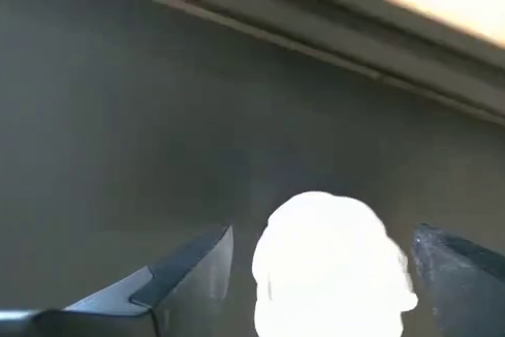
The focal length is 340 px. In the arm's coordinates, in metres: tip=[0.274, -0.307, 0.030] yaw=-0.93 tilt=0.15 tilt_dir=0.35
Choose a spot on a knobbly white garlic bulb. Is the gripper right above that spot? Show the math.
Knobbly white garlic bulb: at (330, 278)
Going straight down, the gripper lands at: (331, 242)
Offset right in the image ~ -0.001 m
Offset up in the image ~ -0.008 m
Image right, in the arm's axes = (cos(yaw), sin(yaw)) = (cos(-0.93), sin(-0.93)) = (0.598, -0.802)
Image up, in the arm's axes = (-sin(yaw), cos(yaw)) = (0.802, 0.598)
Move = offset right * image right + offset up * image up = -0.001 * (0.598, -0.802) + (-0.008) * (0.802, 0.598) = (-0.007, -0.004) m
New position = tip + move = (0.274, -0.307) + (-0.007, -0.004) = (0.267, -0.311) m
Distance to move = sqrt((-0.007)**2 + (-0.004)**2) = 0.008 m
Lined up (within 0.02 m)? 0.008 < 0.02, so yes
